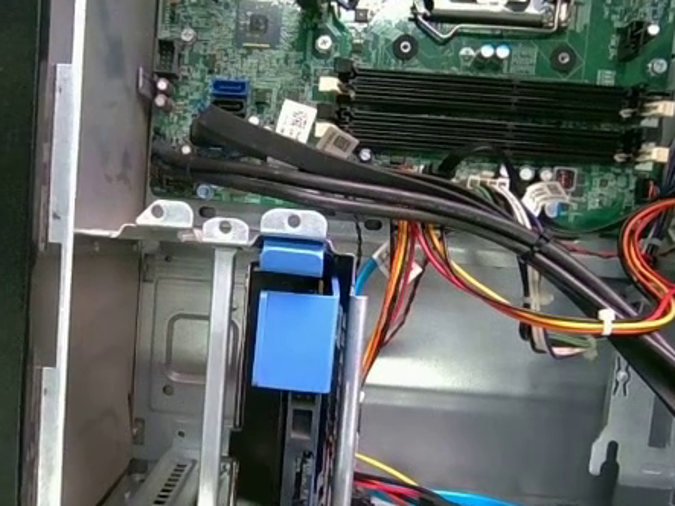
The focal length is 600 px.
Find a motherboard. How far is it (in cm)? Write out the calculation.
Location: (393, 48)
Edges: (154, 80), (668, 80)
Span in pixels = 668 − 154 = 514 px
Real span ≈ 24.4 cm
Depth = focal length × real span ÷ span in pixels = 600 × 24.4 ÷ 514 = 28.5 cm
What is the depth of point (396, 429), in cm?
31.9
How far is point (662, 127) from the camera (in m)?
0.28
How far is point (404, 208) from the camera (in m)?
0.23
